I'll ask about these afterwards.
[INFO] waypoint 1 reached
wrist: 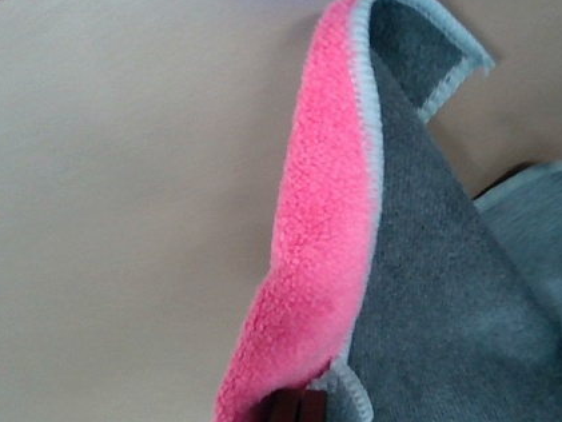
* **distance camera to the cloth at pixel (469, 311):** 0.20 m
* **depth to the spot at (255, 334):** 0.15 m
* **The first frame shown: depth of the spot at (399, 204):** 0.19 m
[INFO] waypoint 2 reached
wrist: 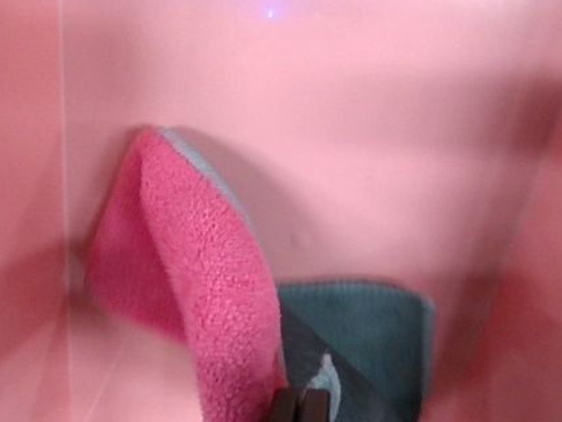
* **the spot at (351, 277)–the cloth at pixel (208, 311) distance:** 0.11 m
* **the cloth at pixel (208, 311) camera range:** 0.17 m
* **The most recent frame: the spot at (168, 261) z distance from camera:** 0.19 m
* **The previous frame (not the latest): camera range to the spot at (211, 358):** 0.26 m
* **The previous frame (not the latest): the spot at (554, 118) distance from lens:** 0.18 m
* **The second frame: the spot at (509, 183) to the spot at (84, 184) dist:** 0.20 m
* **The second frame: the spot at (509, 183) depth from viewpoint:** 0.25 m
